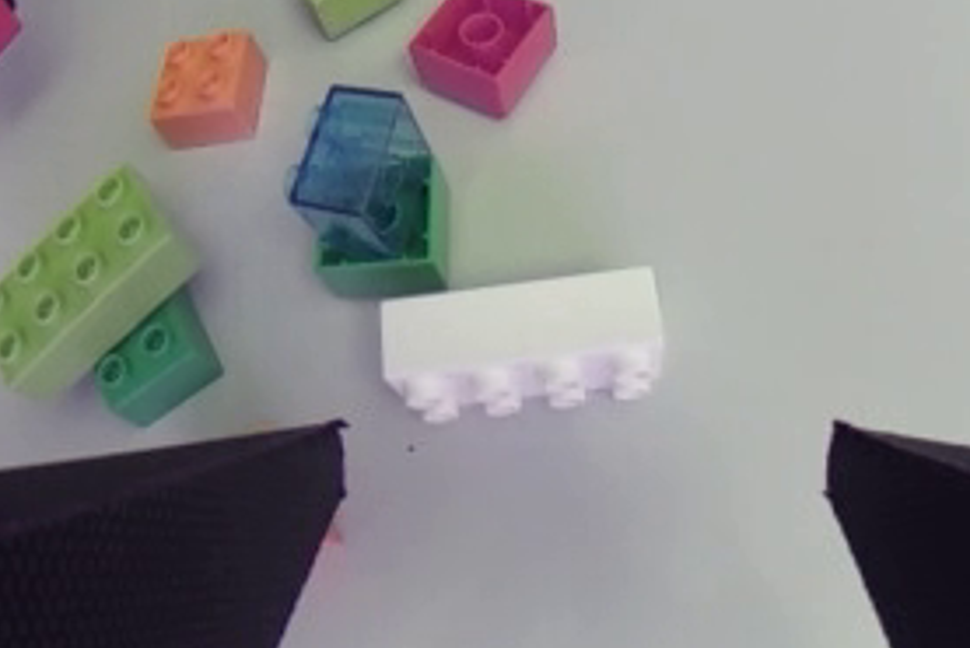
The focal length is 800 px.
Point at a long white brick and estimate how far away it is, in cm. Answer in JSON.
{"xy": [527, 338], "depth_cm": 17.4}
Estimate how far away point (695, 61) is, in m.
0.242
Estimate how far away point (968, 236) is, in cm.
21.3
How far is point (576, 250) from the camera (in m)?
0.216
